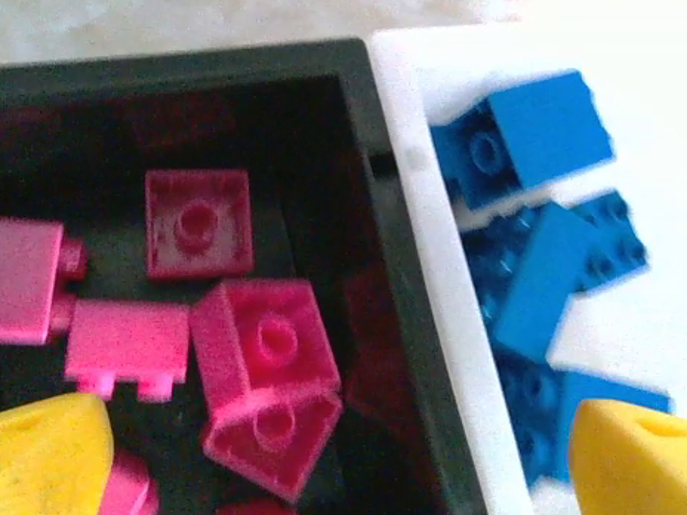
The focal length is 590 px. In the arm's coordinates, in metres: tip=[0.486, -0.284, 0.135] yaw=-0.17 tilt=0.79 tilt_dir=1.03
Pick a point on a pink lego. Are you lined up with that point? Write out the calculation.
Pink lego: pixel (199, 209)
Going straight down, the gripper lands at: (251, 405)
Offset right in the image: about -0.016 m
Offset up in the image: about 0.057 m
Image right, in the arm's axes = (cos(yaw), sin(yaw)) = (cos(-0.17), sin(-0.17)) = (0.986, -0.169)
Image up, in the arm's axes = (-sin(yaw), cos(yaw)) = (0.169, 0.986)
Move = offset right * image right + offset up * image up = -0.016 * (0.986, -0.169) + 0.057 * (0.169, 0.986) = (-0.006, 0.059) m
Goal = tip + move = (0.486, -0.284) + (-0.006, 0.059) = (0.480, -0.225) m
Length of the move = sqrt((-0.006)^2 + 0.059^2) = 0.059 m
Lined up (within 0.02 m)? 0.059 >= 0.02, so no
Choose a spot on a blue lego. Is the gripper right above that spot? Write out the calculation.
Blue lego: pixel (538, 132)
Going straight down, the gripper lands at: (251, 405)
Offset right in the image: about 0.078 m
Offset up in the image: about 0.078 m
Image right, in the arm's axes = (cos(yaw), sin(yaw)) = (cos(-0.17), sin(-0.17)) = (0.986, -0.169)
Image up, in the arm's axes = (-sin(yaw), cos(yaw)) = (0.169, 0.986)
Move = offset right * image right + offset up * image up = 0.078 * (0.986, -0.169) + 0.078 * (0.169, 0.986) = (0.090, 0.064) m
Goal = tip + move = (0.486, -0.284) + (0.090, 0.064) = (0.576, -0.220) m
Length of the move = sqrt(0.090^2 + 0.064^2) = 0.110 m
Lined up (within 0.02 m)? 0.110 >= 0.02, so no
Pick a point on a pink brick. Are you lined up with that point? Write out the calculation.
Pink brick: pixel (21, 302)
Going straight down, the gripper lands at: (251, 405)
Offset right in the image: about -0.061 m
Offset up in the image: about 0.026 m
Image right, in the arm's axes = (cos(yaw), sin(yaw)) = (cos(-0.17), sin(-0.17)) = (0.986, -0.169)
Image up, in the arm's axes = (-sin(yaw), cos(yaw)) = (0.169, 0.986)
Move = offset right * image right + offset up * image up = -0.061 * (0.986, -0.169) + 0.026 * (0.169, 0.986) = (-0.056, 0.036) m
Goal = tip + move = (0.486, -0.284) + (-0.056, 0.036) = (0.430, -0.248) m
Length of the move = sqrt((-0.056)^2 + 0.036^2) = 0.067 m
Lined up (within 0.02 m)? 0.067 >= 0.02, so no
